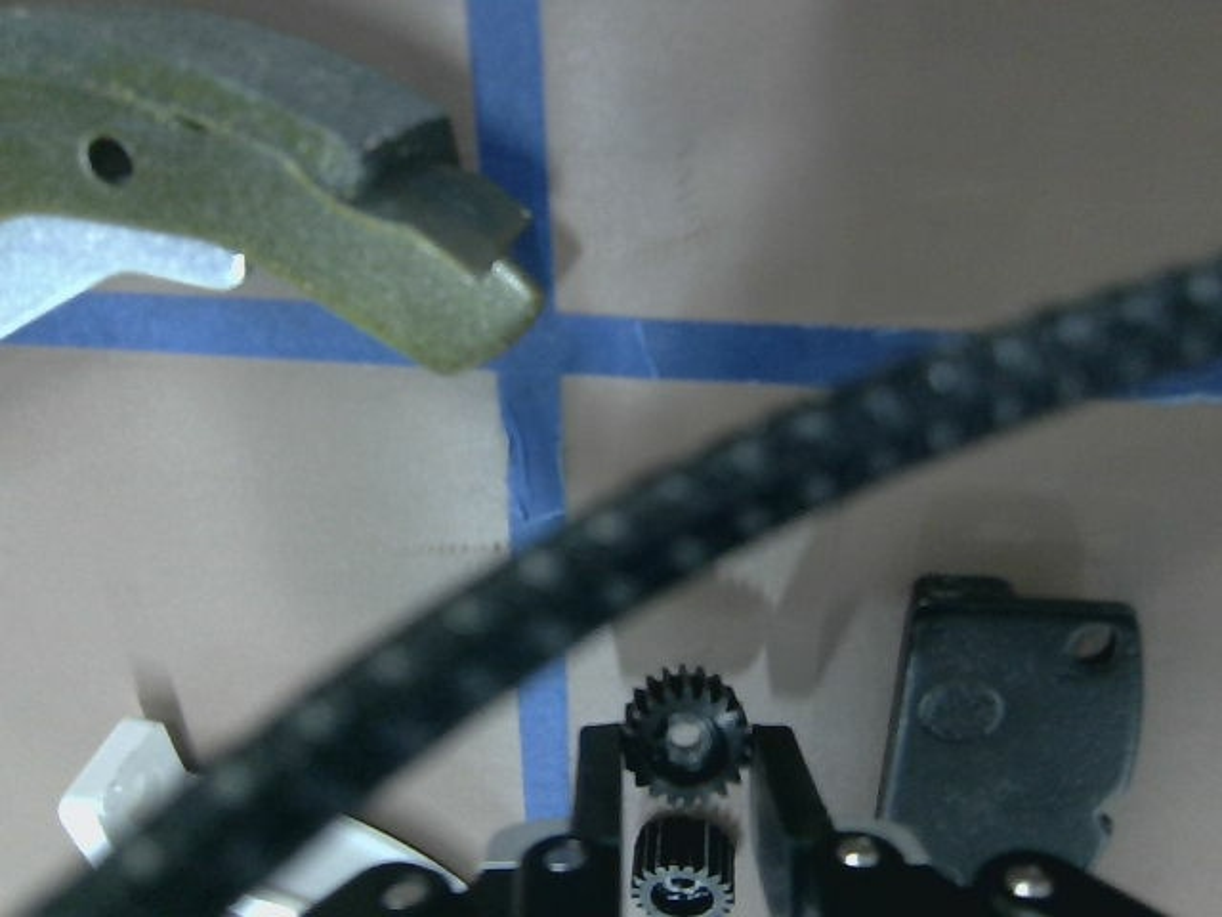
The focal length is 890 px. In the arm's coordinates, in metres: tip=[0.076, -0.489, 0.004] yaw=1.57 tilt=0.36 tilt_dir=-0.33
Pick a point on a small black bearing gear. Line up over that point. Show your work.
Small black bearing gear: at (686, 723)
Where the gripper would land: (684, 779)
Offset right in the image ~ 0.000 m
Offset up in the image ~ 0.016 m
Image right, in the arm's axes = (cos(yaw), sin(yaw)) = (cos(1.57), sin(1.57)) = (0.001, 1.000)
Image up, in the arm's axes = (-sin(yaw), cos(yaw)) = (-1.000, 0.001)
Move = offset right * image right + offset up * image up = 0.000 * (0.001, 1.000) + 0.016 * (-1.000, 0.001) = (-0.016, 0.000) m
Target = tip + move = (0.076, -0.489) + (-0.016, 0.000) = (0.060, -0.489) m
Length of the move = sqrt((-0.016)**2 + 0.000**2) = 0.016 m
Lined up before moving (within 0.02 m)? 0.016 < 0.02, so yes
